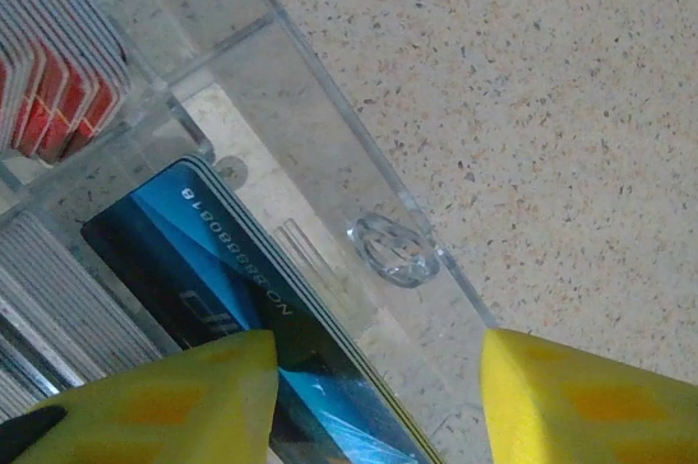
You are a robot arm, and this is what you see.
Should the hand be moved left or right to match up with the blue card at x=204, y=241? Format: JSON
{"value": "left"}
